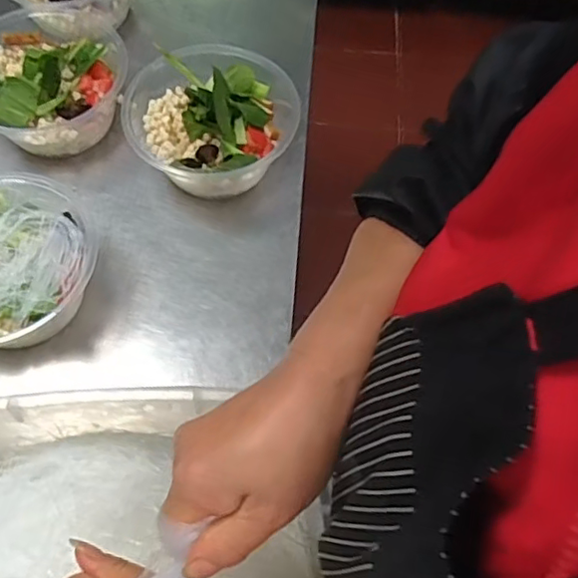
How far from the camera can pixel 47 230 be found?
52.0 centimetres

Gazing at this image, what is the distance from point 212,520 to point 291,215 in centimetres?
39.4

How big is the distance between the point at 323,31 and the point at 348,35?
0.074 meters

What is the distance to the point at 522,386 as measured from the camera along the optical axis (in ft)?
0.619

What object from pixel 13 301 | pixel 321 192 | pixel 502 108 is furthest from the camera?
pixel 321 192

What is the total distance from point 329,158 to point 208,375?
46.88 inches

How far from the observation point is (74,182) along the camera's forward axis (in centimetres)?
63.1

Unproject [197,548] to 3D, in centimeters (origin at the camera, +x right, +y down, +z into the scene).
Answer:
(-4.1, 11.7, 27.4)

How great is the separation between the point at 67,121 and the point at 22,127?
0.042 meters

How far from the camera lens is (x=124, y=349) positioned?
1.835 ft

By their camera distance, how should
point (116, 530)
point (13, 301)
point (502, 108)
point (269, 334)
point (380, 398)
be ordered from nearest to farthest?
point (380, 398)
point (502, 108)
point (116, 530)
point (13, 301)
point (269, 334)

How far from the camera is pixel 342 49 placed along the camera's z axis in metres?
1.800

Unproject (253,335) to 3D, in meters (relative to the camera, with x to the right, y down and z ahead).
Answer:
(-0.032, 0.042, 0.559)

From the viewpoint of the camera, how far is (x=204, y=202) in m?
0.629

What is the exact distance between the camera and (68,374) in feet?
1.811

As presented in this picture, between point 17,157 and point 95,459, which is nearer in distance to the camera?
point 95,459

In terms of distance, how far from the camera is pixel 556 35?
0.926 ft

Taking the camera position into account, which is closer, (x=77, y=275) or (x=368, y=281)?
(x=368, y=281)

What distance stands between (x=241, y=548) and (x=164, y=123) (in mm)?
451

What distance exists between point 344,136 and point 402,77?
36.4 cm

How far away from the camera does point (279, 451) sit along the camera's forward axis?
26.4 centimetres

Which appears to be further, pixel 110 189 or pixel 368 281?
pixel 110 189

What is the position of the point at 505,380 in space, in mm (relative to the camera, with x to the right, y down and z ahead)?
(69, 29, 194)
